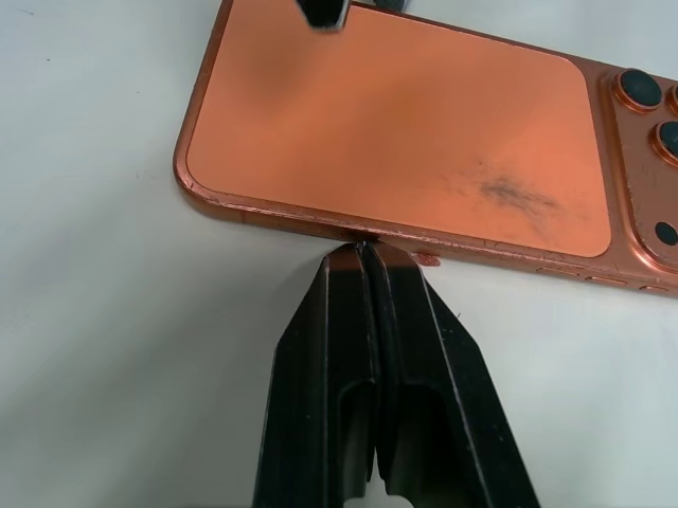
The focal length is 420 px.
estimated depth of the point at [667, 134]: 116 mm
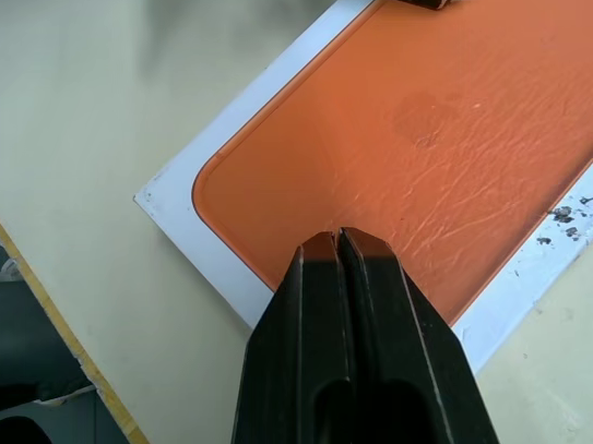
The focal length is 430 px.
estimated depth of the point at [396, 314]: 65 mm
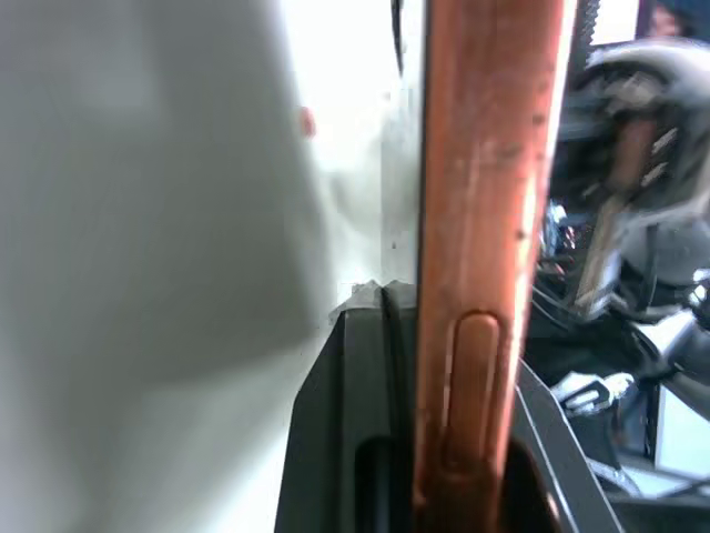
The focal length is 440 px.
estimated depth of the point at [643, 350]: 871 mm
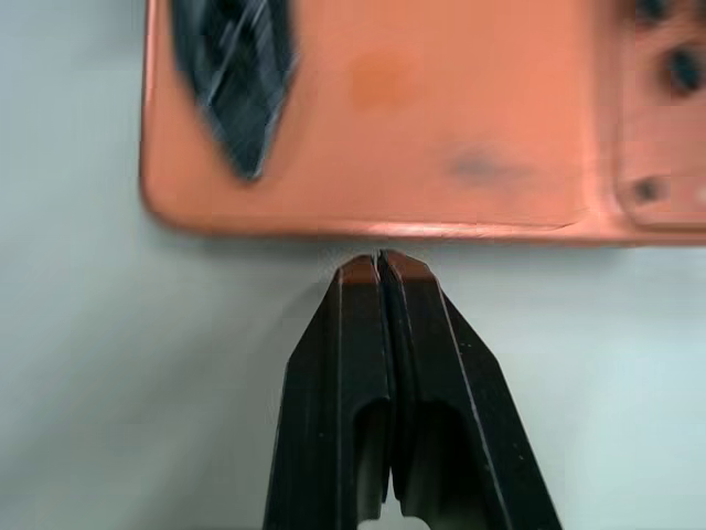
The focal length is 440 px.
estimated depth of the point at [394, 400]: 61 mm
